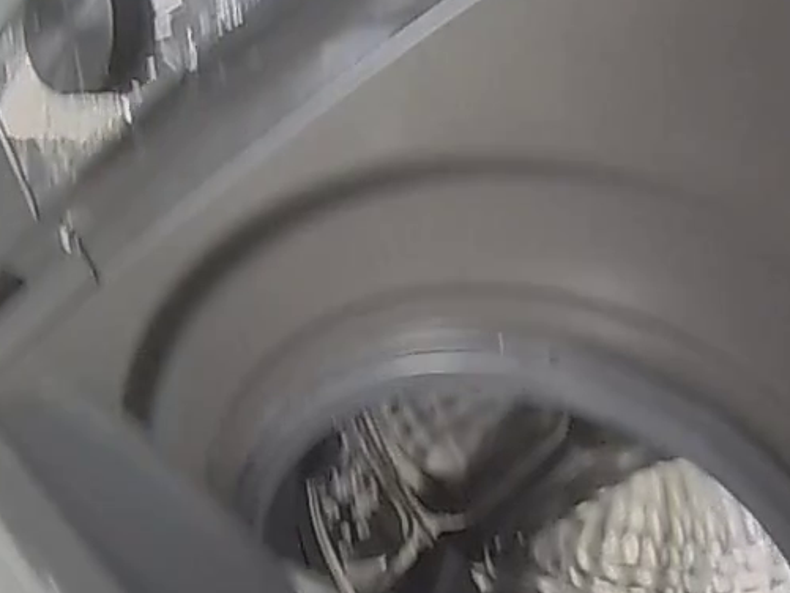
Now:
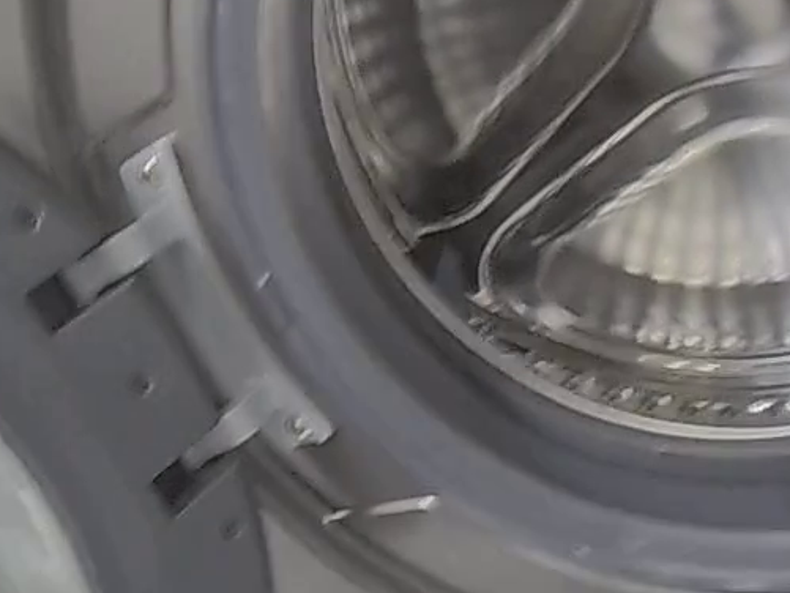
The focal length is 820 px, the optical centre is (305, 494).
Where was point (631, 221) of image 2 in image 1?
[587, 532]
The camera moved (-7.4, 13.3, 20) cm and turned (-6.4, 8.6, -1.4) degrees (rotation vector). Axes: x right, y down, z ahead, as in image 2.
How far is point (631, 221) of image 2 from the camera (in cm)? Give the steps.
Match in image 1: (587, 532)
Lens distortion: too large to triangulate
Depth ≈ 48.4 cm
